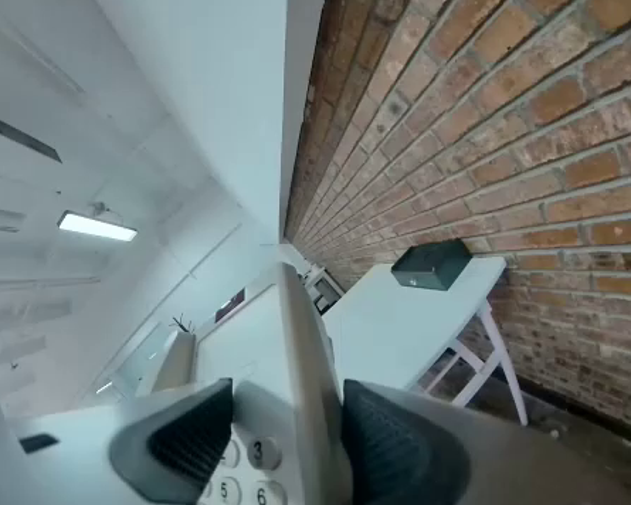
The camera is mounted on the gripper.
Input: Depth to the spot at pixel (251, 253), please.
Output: 348 cm
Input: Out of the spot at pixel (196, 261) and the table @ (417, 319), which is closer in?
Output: the table @ (417, 319)
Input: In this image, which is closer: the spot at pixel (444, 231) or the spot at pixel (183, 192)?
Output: the spot at pixel (444, 231)
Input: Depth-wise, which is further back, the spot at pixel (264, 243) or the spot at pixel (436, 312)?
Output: the spot at pixel (264, 243)
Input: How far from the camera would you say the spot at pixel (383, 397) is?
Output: 7 cm
